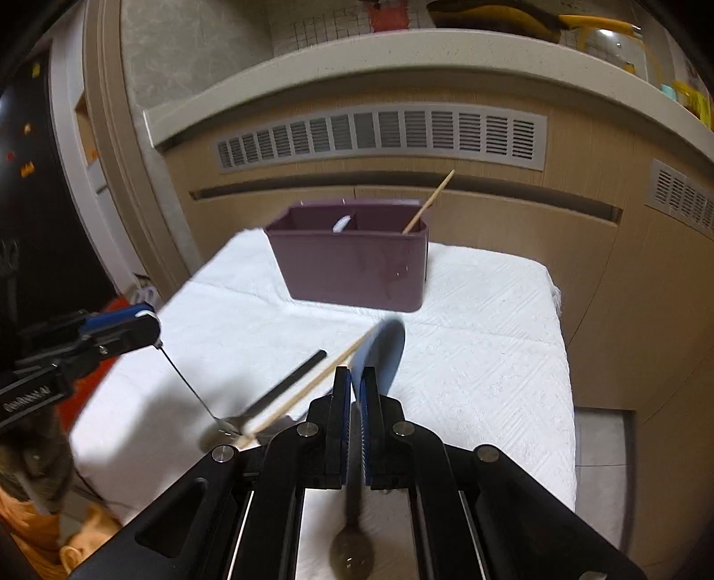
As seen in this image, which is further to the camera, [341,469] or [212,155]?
[212,155]

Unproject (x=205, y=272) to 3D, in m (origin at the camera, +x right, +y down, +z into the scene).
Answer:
(-0.280, -0.057, 0.459)

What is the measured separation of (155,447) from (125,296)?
5.953ft

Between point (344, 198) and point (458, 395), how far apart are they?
0.348 m

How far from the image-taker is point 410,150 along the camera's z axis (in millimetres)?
339

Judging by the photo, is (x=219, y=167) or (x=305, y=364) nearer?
(x=305, y=364)

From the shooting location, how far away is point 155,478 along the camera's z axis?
179 millimetres

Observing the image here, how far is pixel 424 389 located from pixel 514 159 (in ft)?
1.026

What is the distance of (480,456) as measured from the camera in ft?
0.208

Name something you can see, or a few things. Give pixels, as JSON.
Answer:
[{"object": "blue spoon", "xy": [382, 353]}]

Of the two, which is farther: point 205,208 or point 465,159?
point 205,208

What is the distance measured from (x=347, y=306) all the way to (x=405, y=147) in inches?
9.33

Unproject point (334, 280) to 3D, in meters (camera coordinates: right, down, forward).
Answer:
(-0.024, -0.025, 0.318)

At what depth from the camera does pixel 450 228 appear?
395 mm

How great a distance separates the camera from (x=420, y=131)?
1.035 ft

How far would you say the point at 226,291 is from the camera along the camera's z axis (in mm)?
400

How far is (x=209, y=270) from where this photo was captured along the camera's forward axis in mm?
460

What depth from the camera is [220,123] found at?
39.9 centimetres
